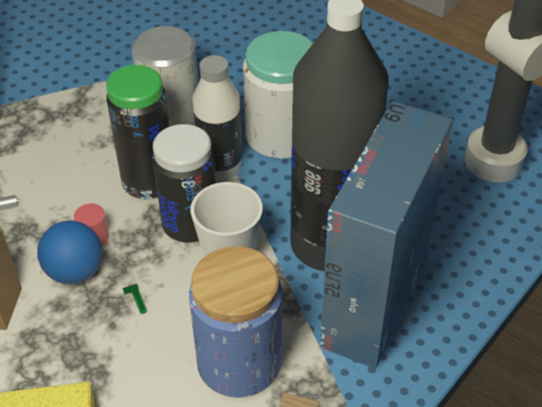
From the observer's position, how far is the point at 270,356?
846 mm

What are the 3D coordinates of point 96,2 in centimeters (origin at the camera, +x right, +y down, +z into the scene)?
(-25.1, -28.8, 131.5)

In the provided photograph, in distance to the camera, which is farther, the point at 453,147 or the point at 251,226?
the point at 453,147

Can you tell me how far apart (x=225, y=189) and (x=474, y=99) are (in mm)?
391

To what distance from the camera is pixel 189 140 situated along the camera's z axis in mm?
937

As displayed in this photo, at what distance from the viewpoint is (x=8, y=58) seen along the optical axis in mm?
1230

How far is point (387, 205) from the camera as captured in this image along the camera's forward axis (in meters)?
0.769

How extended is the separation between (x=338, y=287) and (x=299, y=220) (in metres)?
0.131

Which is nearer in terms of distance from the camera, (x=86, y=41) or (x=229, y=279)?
(x=229, y=279)

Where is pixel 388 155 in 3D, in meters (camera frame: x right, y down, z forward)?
(0.103, -0.042, 0.809)

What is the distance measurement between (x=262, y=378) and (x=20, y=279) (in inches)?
11.62

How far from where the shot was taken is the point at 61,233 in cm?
93.3

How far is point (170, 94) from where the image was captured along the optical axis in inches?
42.59

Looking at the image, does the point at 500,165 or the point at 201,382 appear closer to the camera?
the point at 201,382

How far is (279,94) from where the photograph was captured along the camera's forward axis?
3.340ft

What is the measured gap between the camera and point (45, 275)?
98.0cm

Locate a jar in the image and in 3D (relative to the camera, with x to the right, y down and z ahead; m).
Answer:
(271, 91), at (0.000, -0.124, 1.016)

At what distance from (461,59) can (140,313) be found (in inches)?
22.36

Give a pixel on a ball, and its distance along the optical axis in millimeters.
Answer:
[69,252], 926 millimeters
